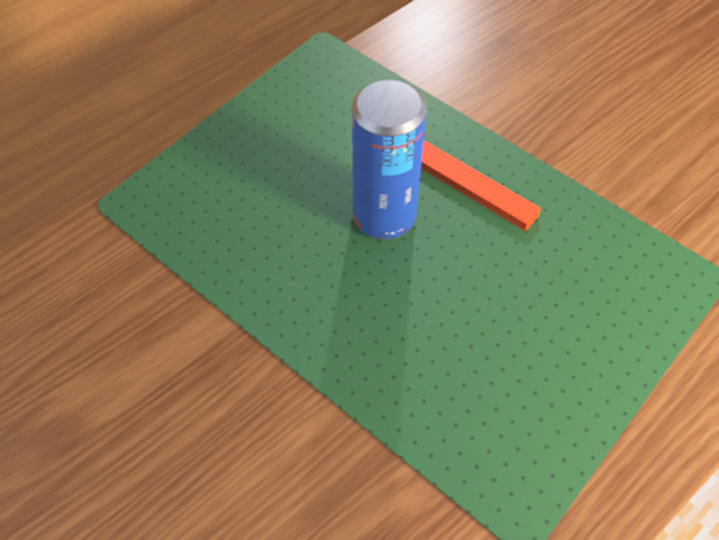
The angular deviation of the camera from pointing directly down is 32°.
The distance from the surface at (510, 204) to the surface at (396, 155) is 6 in.
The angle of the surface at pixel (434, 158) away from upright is 90°.
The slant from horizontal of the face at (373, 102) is 0°.
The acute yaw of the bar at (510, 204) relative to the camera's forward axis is 51°.
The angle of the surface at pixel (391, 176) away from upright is 0°.
